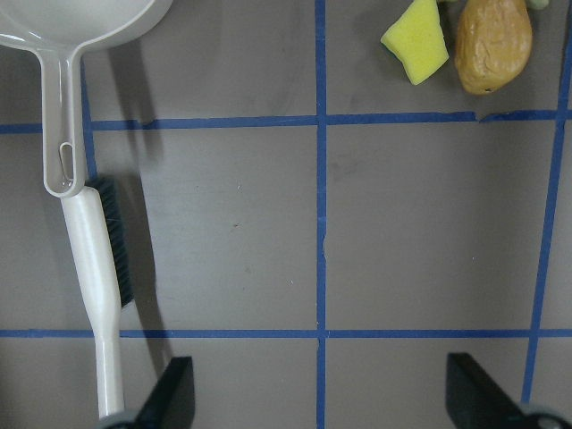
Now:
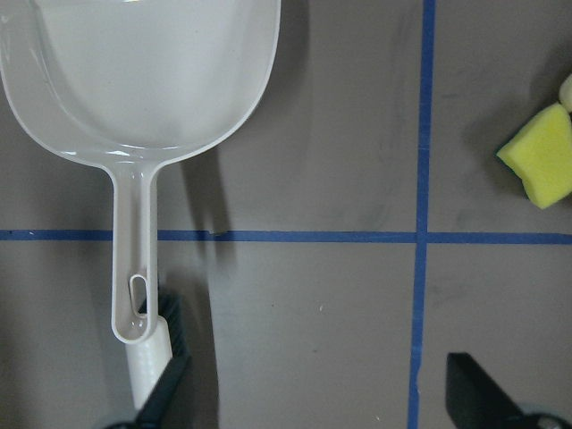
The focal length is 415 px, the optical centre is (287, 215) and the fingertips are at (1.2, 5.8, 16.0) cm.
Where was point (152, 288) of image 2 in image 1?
[78, 153]
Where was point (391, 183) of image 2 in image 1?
[293, 71]
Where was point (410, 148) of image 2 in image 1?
[309, 39]
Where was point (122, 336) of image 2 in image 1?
[53, 191]
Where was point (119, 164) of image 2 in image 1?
[46, 49]
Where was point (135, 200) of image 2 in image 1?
[62, 81]
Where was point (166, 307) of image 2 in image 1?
[101, 184]
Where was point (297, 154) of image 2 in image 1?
[210, 46]
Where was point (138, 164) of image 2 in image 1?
[62, 48]
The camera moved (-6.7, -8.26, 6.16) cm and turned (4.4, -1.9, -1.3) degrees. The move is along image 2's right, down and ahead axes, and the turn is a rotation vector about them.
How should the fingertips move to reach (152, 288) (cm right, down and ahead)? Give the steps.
Same point in image 1: (78, 153)
Lens distortion: small
With the camera's turn undone = (78, 153) rotated by (-4.4, 1.9, 1.3) degrees = (98, 182)
Shift in y = 182 - 288 = -106 px
Pixels from centre = 182 - 215 = -33 px
Depth = (focal length × move down - pixels from centre × move ahead) / shift = (415 × (-8.26) - (-33) × 6.16) / (-106) = (-3427.9 - (-203.28)) / (-106) = -3224.62 / (-106) = 30.4 cm
Right of the camera = (x - centre x) × depth / focal length = (152 - 287) × 30.4 / 415 = -9.9 cm
Down from the camera = (y - centre y) × depth / focal length = (288 - 215) × 30.4 / 415 = 5.3 cm
Offset = (right, down, depth) - fingertips = (-9.9, 5.3, 30.4) - (1.2, 5.8, 16.0) = (-11.1, -0.5, 14.4) cm
Would closing now pinch that exact spot? no
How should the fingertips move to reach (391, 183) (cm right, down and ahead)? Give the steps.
Same point in image 1: (293, 71)
Lens distortion: small
With the camera's turn undone = (293, 71) rotated by (-4.4, 1.9, 1.3) degrees = (309, 106)
Shift in x = 309 - 391 = -82 px
Pixels from centre = 309 - 287 = 22 px
Depth = (focal length × move right - pixels from centre × move ahead) / shift = (415 × (-6.7) - 22 × 6.16) / (-82) = (-2780.5 - 135.52) / (-82) = -2916.02 / (-82) = 35.6 cm
Right of the camera = (x - centre x) × depth / focal length = (391 - 287) × 35.6 / 415 = 8.9 cm
Down from the camera = (y - centre y) × depth / focal length = (183 - 215) × 35.6 / 415 = -2.7 cm
Offset = (right, down, depth) - fingertips = (8.9, -2.7, 35.6) - (1.2, 5.8, 16.0) = (7.7, -8.5, 19.6) cm
Would closing now pinch that exact spot? no
